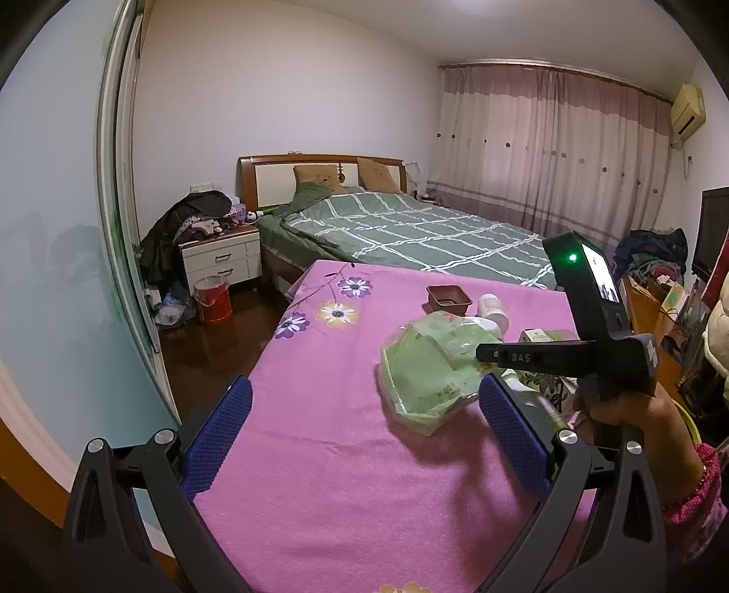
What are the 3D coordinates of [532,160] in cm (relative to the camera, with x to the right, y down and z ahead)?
(189.4, -155.3, 241.3)

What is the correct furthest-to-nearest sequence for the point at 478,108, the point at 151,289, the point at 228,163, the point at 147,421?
1. the point at 478,108
2. the point at 228,163
3. the point at 151,289
4. the point at 147,421

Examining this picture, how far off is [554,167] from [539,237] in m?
1.124

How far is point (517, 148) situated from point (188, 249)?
10.968ft

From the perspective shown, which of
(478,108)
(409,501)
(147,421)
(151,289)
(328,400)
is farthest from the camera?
(478,108)

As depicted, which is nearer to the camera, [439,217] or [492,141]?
[439,217]

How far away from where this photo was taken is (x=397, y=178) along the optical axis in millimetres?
3001

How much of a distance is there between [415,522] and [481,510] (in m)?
0.059

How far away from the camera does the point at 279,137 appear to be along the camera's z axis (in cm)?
202.8

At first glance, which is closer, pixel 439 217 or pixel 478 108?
pixel 439 217

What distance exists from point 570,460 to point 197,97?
2.481 meters

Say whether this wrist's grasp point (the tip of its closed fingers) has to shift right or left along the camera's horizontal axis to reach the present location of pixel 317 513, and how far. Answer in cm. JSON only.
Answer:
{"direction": "left", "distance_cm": 3.5}

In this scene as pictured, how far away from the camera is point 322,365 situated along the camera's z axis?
34.1cm

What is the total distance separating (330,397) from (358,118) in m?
2.899

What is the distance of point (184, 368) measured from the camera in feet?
4.228

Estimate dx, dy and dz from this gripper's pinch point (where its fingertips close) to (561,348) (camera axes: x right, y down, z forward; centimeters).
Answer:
(12.9, -0.4, 1.5)

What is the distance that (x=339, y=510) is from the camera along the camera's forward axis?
0.180 m

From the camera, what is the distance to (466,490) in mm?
195

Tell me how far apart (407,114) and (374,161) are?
89.3 centimetres

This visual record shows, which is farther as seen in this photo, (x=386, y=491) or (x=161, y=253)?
(x=161, y=253)

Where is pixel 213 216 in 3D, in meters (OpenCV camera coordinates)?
(-1.001, -0.567, 1.642)

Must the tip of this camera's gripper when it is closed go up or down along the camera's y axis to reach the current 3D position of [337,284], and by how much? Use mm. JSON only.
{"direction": "up", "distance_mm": 65}

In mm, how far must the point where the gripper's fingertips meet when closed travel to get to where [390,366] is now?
182

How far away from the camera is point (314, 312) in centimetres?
44.5

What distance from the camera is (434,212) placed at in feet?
8.017

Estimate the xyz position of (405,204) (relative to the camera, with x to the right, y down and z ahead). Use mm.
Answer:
(406, -908, 2532)

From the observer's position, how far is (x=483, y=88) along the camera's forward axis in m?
2.465
